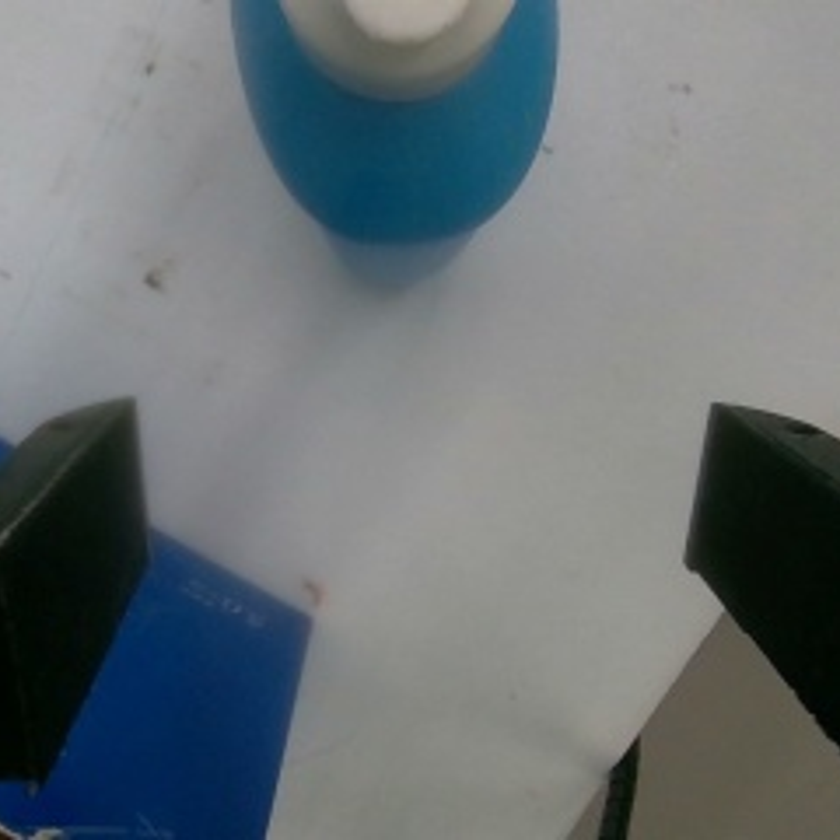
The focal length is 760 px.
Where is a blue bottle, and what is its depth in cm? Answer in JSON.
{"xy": [400, 148], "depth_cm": 10.7}
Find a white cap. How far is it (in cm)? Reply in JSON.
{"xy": [397, 47], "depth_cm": 8.6}
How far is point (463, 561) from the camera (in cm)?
29.6
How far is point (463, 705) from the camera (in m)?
0.306
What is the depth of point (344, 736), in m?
0.310
